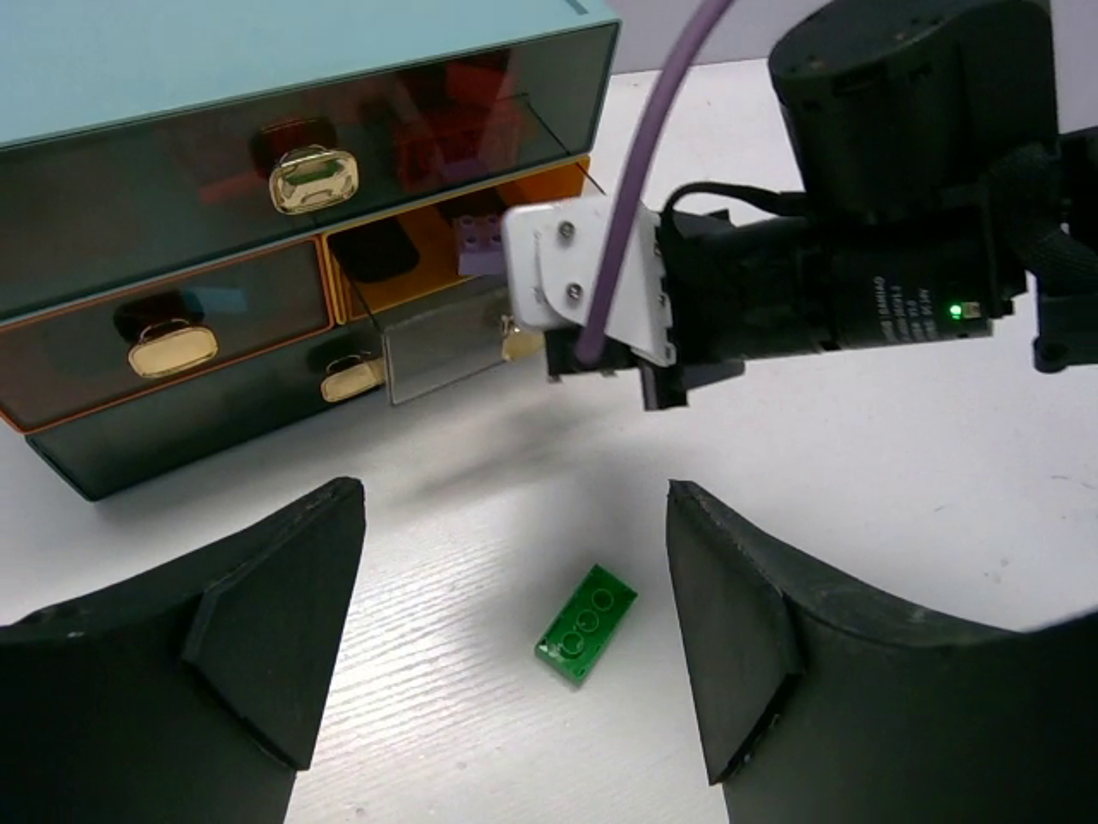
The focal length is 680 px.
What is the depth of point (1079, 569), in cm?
46.5
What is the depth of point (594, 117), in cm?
36.9
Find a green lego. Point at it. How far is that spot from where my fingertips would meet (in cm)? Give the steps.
Where the fingertips would meet: at (512, 494), depth ≈ 14.9 cm
Green lego: at (577, 636), depth ≈ 38.9 cm
Ahead = object depth - fingertip depth = 38.9 - 14.9 = 24.0 cm
Right of the fingertips ≈ 2.9 cm
Down from the fingertips ≈ 10.9 cm
Straight-line distance = √(ahead² + right² + down²) = √(24.0² + 2.9² + 10.9²) = 26.5 cm
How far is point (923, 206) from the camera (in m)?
0.211
